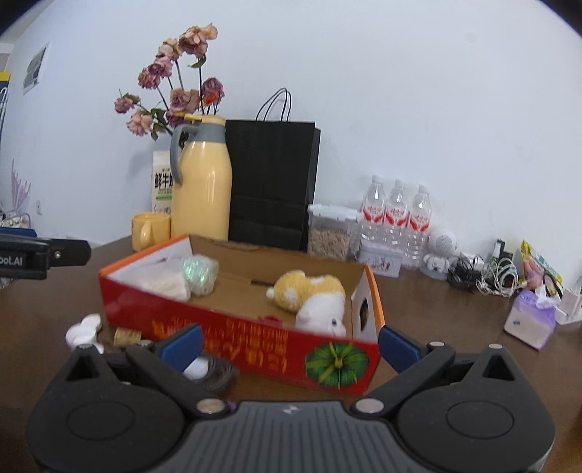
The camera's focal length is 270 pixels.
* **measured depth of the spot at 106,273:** 277 millimetres
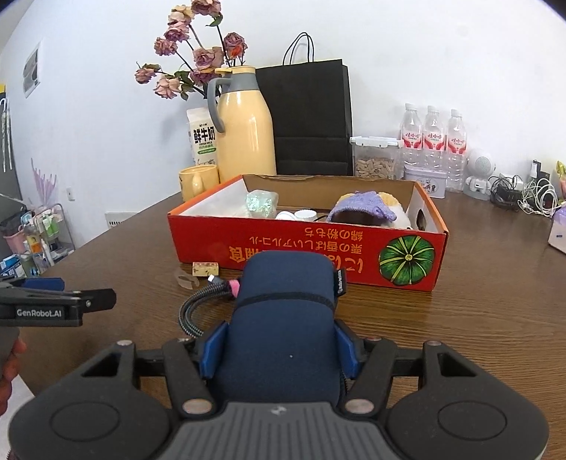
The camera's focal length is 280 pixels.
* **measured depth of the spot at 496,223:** 442 millimetres
